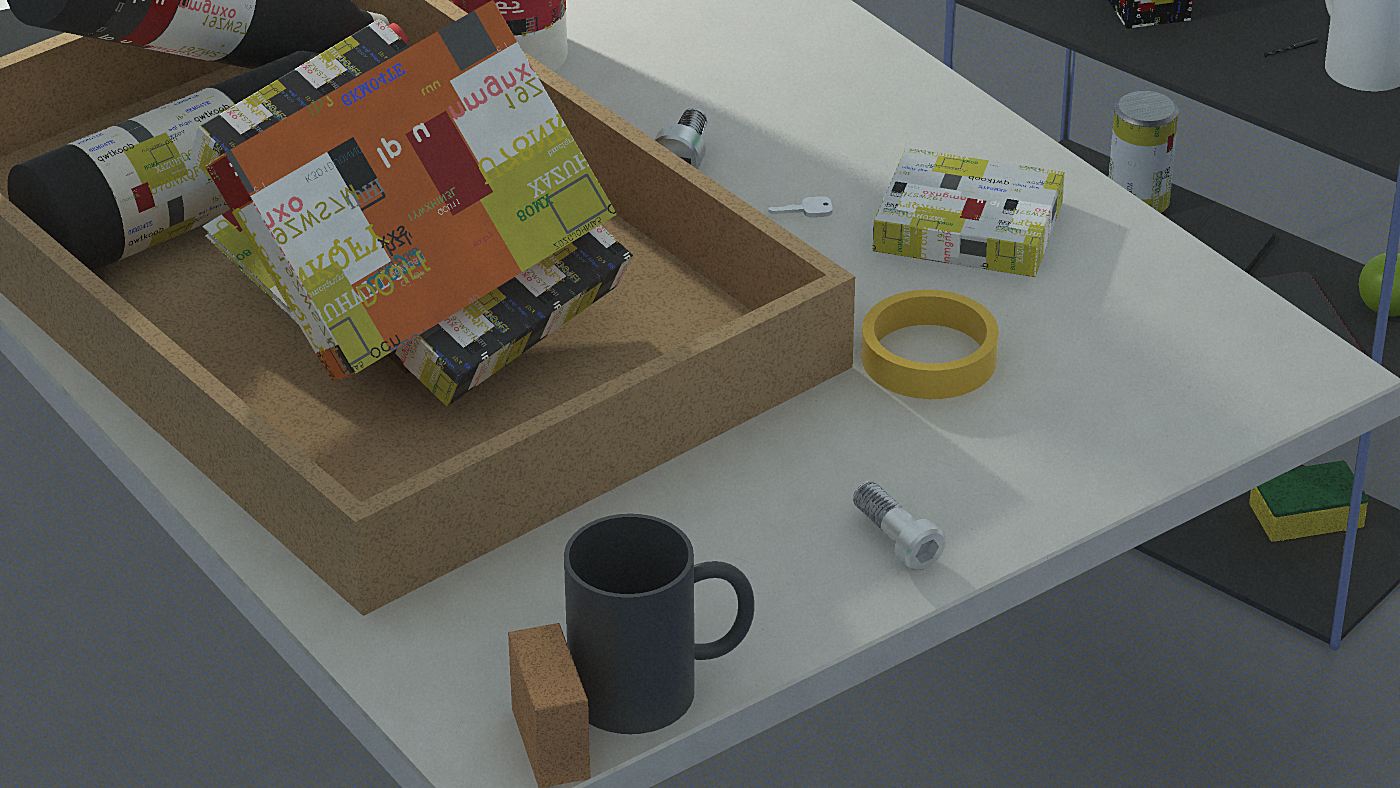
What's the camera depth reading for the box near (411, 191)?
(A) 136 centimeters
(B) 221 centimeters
B
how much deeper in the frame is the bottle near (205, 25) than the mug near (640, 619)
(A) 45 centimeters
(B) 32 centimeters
A
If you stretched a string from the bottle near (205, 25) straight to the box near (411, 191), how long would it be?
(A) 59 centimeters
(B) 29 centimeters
B
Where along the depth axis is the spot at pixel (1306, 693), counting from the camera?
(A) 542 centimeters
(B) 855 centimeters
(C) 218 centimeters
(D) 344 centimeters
D
